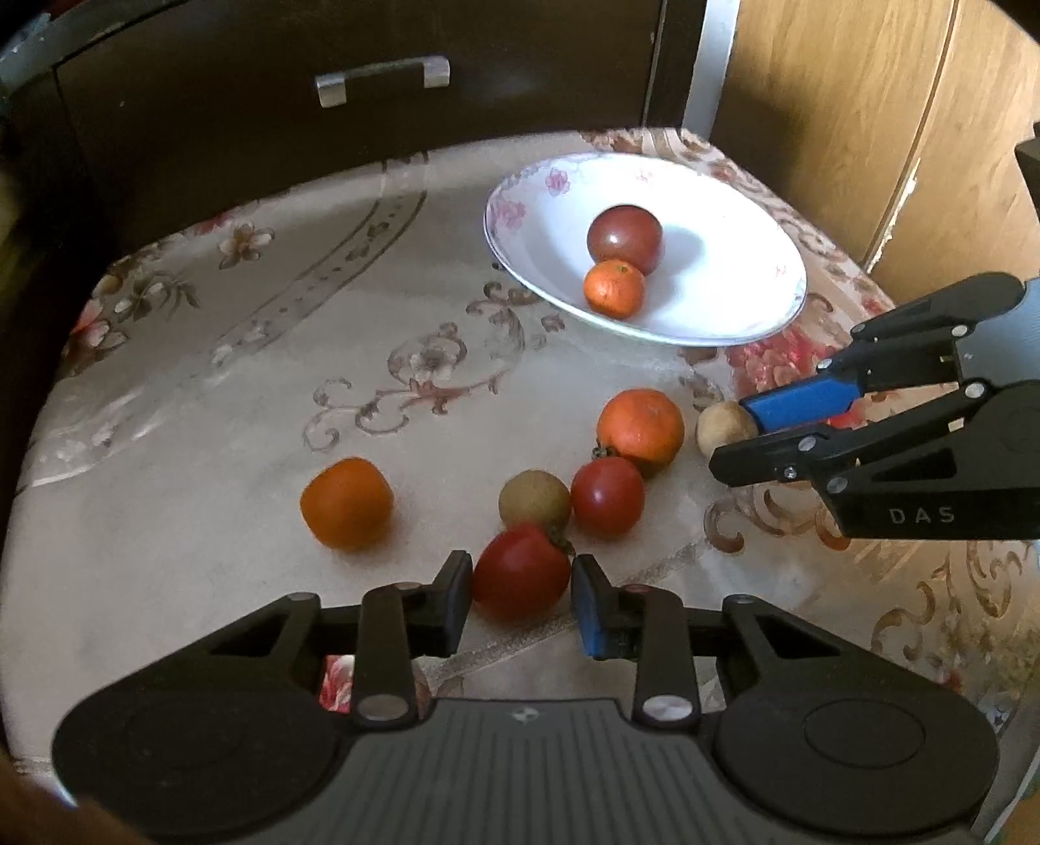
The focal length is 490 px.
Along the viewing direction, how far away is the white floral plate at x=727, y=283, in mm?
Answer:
258 millimeters
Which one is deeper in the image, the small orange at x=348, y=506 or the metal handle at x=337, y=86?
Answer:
the metal handle
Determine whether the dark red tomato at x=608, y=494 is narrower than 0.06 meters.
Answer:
yes
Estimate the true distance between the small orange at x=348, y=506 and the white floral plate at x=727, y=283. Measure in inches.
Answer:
9.4 inches
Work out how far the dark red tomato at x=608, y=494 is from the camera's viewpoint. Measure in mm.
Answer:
169 millimeters
